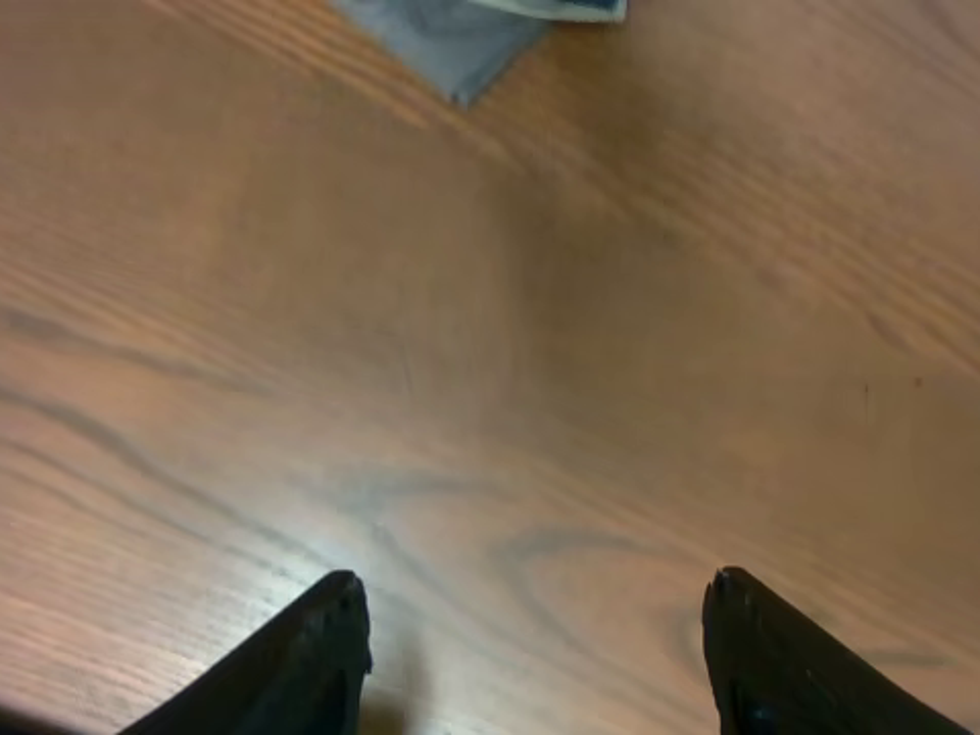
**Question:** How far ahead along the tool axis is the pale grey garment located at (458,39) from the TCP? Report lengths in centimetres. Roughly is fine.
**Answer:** 36

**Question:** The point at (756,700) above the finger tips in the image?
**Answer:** no

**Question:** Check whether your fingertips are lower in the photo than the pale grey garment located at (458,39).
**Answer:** yes

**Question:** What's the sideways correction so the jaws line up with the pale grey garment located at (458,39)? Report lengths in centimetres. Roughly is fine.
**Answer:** 5 left

